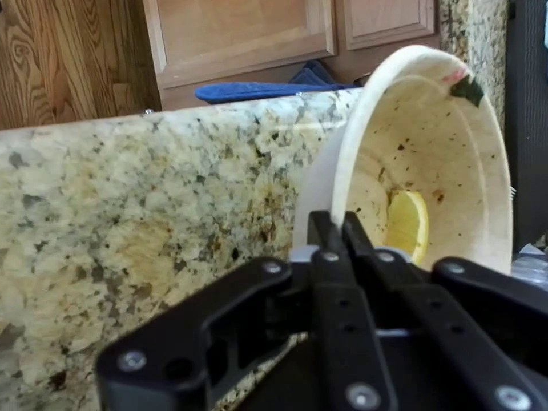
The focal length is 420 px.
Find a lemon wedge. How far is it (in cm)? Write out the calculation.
Location: (407, 220)
Edges: (387, 224), (428, 229)
Size in pixels = sqrt((428 - 387)^2 + (229 - 224)^2) = 41 px
Actual size ≈ 2.4 cm
Depth = focal length * actual size / size in pixels = 420 * 2.4 / 41 = 24.6 cm
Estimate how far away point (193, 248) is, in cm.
26.7
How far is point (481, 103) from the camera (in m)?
0.231
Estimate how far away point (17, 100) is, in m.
0.996
